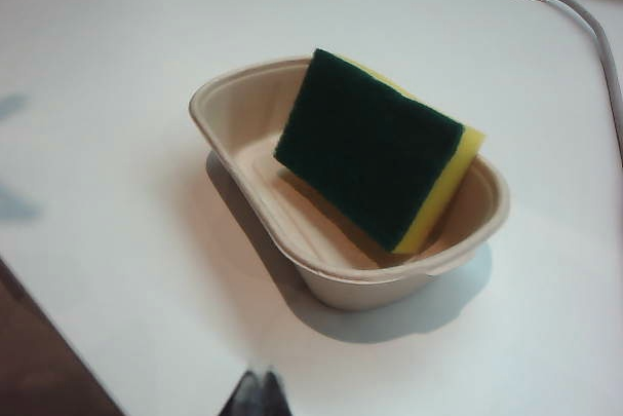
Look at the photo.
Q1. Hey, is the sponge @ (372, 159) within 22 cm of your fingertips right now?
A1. Yes.

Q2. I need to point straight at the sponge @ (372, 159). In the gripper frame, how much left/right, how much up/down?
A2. Right: 4.2 cm, then down: 2.6 cm.

